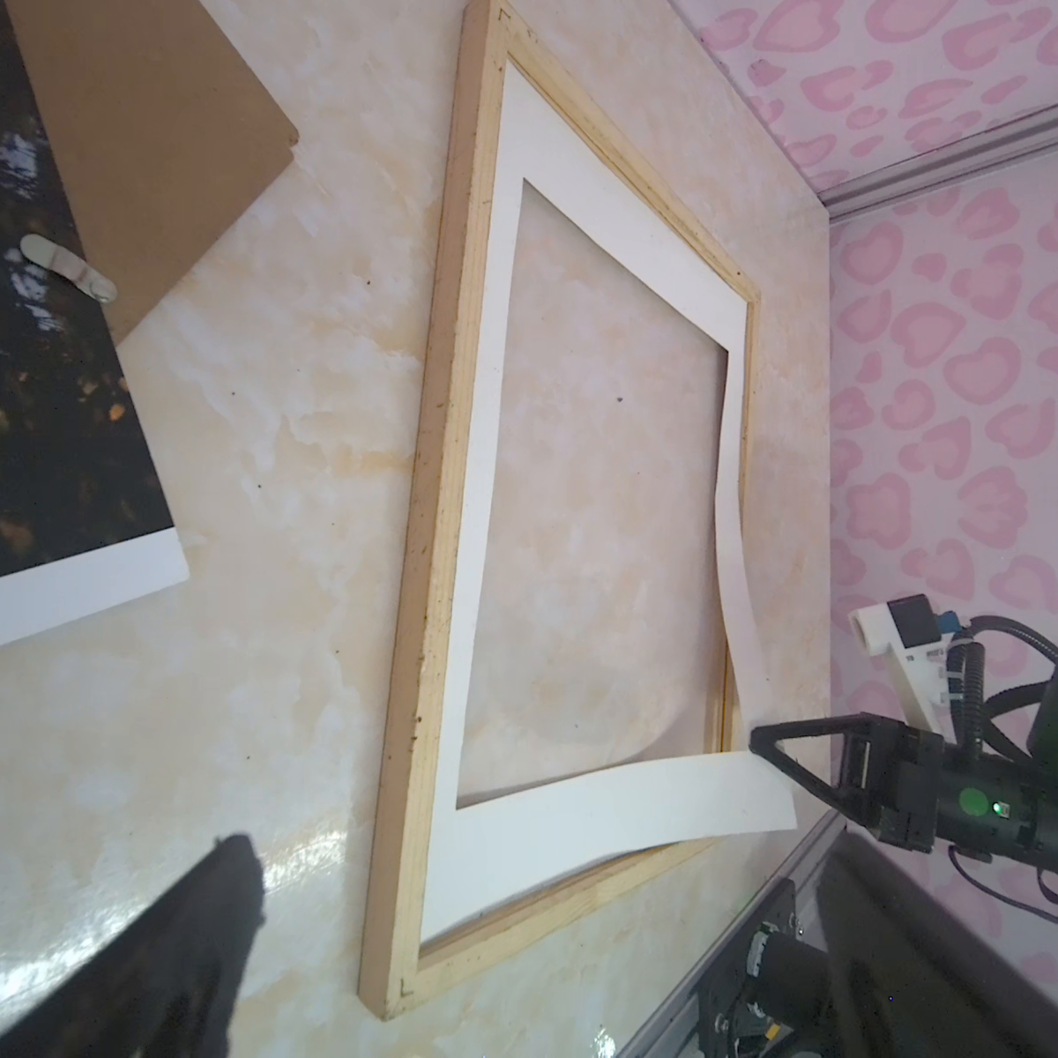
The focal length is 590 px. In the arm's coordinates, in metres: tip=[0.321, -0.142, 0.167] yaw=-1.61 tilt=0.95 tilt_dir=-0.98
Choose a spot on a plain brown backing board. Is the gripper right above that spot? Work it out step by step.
Plain brown backing board: pixel (173, 137)
Going straight down, the gripper lands at: (173, 701)
Offset right in the image ≈ -0.005 m
Offset up in the image ≈ 0.177 m
Image right, in the arm's axes = (cos(yaw), sin(yaw)) = (cos(-1.61), sin(-1.61)) = (-0.039, -0.999)
Image up, in the arm's axes = (-sin(yaw), cos(yaw)) = (0.999, -0.039)
Move = offset right × image right + offset up × image up = -0.005 × (-0.039, -0.999) + 0.177 × (0.999, -0.039) = (0.177, -0.002) m
Target = tip + move = (0.321, -0.142) + (0.177, -0.002) = (0.498, -0.144) m
Distance to move = √(0.177² + (-0.002)²) = 0.177 m
Lined up (within 0.02 m)? 0.177 ≥ 0.02, so no
